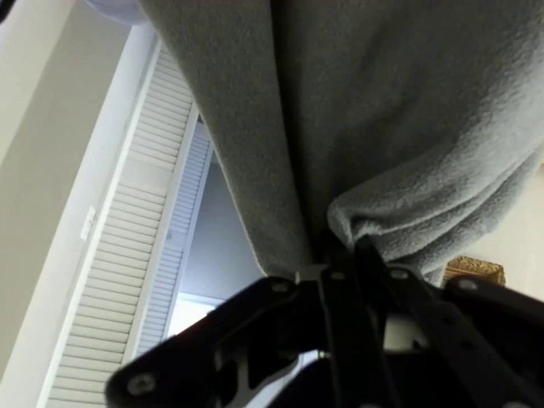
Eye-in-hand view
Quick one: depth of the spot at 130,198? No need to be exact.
1.64m

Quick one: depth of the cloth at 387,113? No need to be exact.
0.14m

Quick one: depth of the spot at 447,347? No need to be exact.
0.09m

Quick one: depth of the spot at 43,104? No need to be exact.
1.27m

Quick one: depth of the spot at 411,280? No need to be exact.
0.12m

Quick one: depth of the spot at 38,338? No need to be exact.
1.20m

